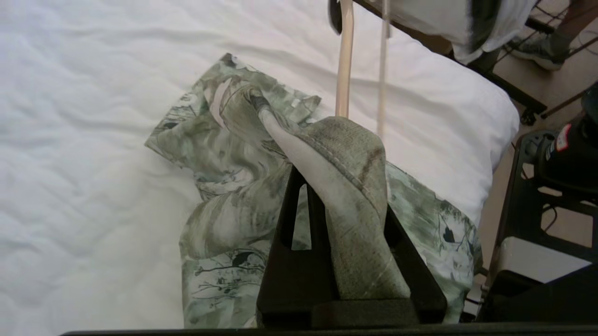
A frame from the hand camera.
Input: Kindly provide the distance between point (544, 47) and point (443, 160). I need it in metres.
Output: 1.523 m
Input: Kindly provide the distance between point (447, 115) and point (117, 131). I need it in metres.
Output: 0.480 m
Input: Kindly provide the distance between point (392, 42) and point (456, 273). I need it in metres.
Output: 0.385 m
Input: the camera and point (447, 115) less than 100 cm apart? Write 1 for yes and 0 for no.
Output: 1
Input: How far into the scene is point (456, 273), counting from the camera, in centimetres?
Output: 38.9 cm
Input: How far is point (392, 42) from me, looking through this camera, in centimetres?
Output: 52.9 cm
